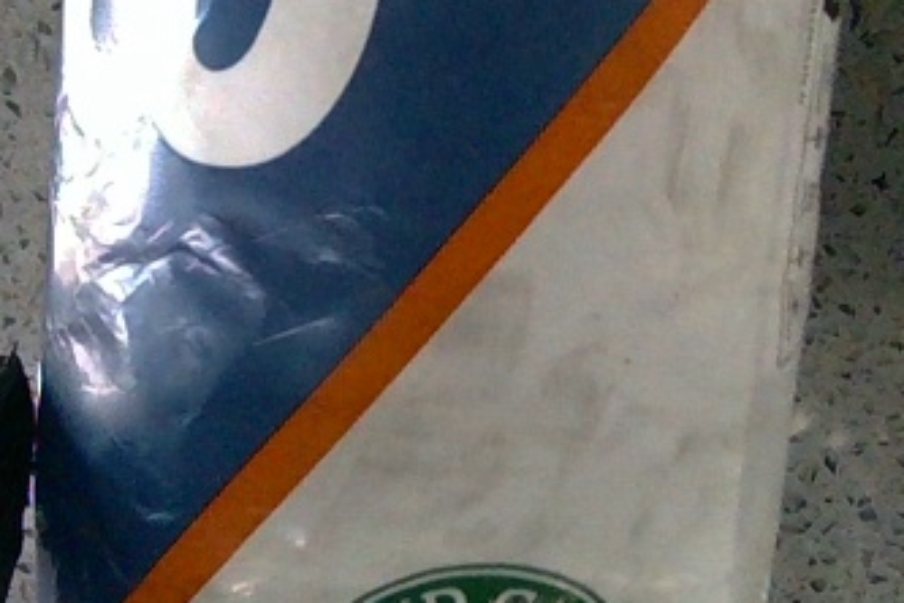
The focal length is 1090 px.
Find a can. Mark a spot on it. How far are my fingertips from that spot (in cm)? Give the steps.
Where the fingertips would meet: pixel (460, 394), depth ≈ 10.0 cm
Can: pixel (457, 112), depth ≈ 7.3 cm
Ahead = object depth - fingertip depth = 7.3 - 10.0 = -2.7 cm
Right of the fingertips ≈ -0.2 cm
Down from the fingertips ≈ -2.5 cm
Distance = sqrt(ahead^2 + right^2 + down^2) = sqrt((-2.7)^2 + (-0.2)^2 + (-2.5)^2) = 3.7 cm
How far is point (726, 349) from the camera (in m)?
0.08
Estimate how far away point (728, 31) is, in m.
0.08
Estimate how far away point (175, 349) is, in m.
0.08
